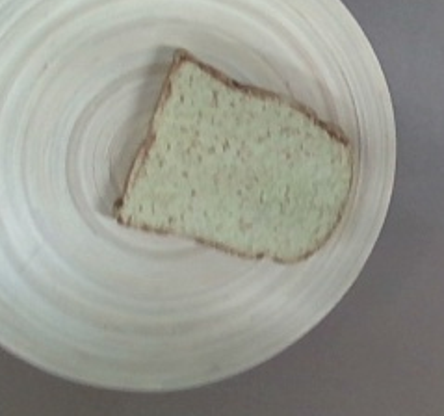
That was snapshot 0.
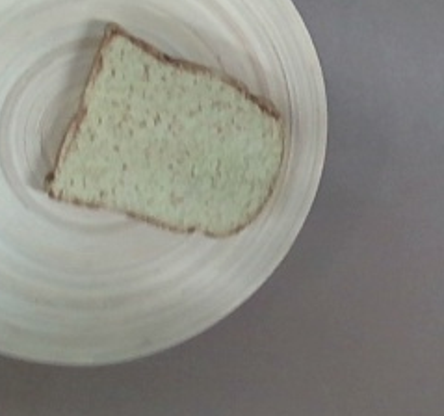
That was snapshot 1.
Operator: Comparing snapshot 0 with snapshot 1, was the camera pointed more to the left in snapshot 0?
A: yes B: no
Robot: A
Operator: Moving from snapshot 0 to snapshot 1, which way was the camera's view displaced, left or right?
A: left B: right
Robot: B
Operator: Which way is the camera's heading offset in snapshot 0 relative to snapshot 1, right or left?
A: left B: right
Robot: A
